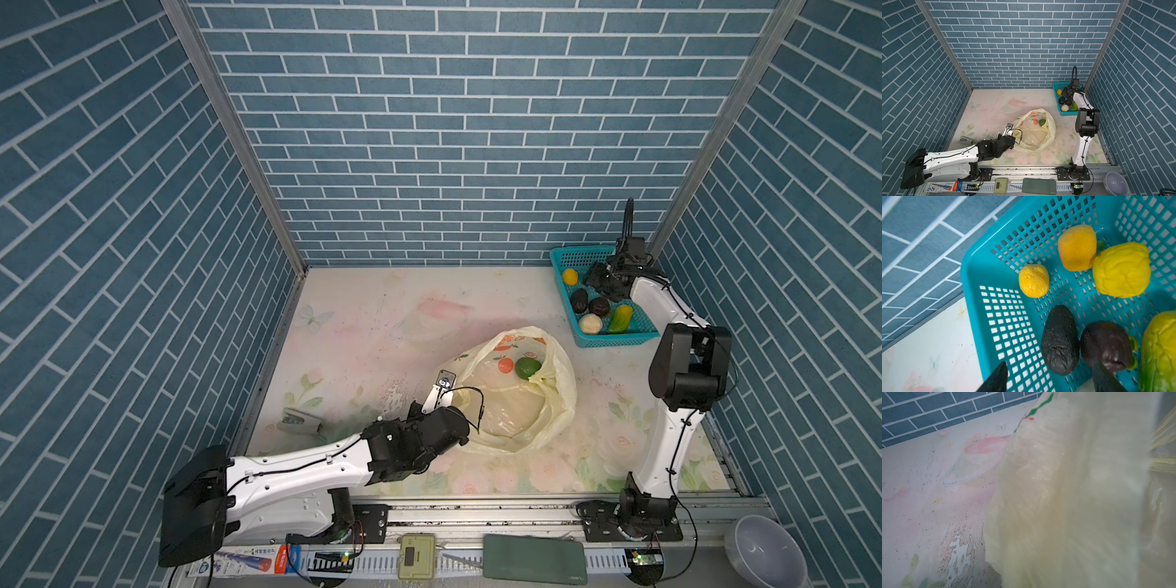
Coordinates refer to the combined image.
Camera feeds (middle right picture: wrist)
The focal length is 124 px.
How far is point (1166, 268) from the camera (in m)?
0.16
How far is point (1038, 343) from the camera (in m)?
0.22
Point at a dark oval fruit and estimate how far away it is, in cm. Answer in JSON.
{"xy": [1059, 340], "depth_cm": 16.7}
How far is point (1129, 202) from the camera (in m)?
0.16
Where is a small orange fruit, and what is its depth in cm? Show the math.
Pixel: (1034, 281)
Opposite edges: (1018, 281), (1049, 281)
Apparent size = 1049 − 1018 = 31 px
True size ≈ 5.2 cm
Depth = focal length × true size / apparent size = 124 × 5.2 / 31 = 20.8 cm
